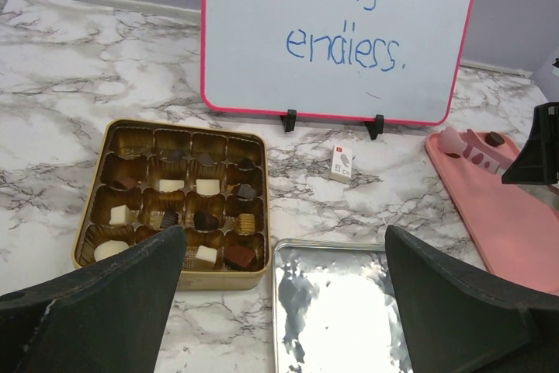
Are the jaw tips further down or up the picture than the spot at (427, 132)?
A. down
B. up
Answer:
A
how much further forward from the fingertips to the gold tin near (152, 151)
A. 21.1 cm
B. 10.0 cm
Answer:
A
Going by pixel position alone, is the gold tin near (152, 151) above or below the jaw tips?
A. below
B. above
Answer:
B
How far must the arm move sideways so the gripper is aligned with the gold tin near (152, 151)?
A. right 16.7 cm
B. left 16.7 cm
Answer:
B
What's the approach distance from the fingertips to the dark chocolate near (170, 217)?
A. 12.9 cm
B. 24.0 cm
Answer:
A
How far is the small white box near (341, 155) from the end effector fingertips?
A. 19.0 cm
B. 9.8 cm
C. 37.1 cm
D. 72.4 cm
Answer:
C
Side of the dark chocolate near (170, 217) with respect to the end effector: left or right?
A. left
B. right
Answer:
A
